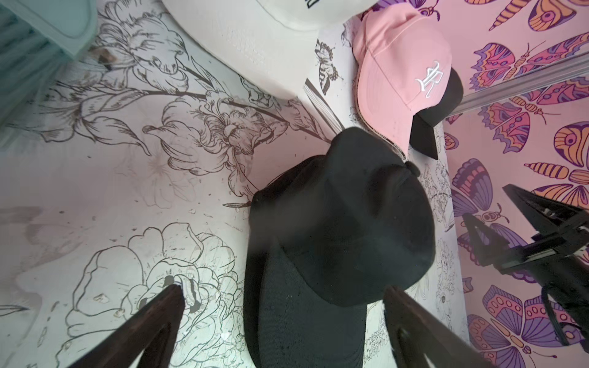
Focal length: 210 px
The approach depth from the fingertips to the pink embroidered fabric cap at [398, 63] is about 300 millimetres.
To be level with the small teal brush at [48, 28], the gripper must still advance 81 millimetres.
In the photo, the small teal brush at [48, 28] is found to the left of the gripper.
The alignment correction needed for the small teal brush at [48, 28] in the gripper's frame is 137 millimetres left and 108 millimetres up.
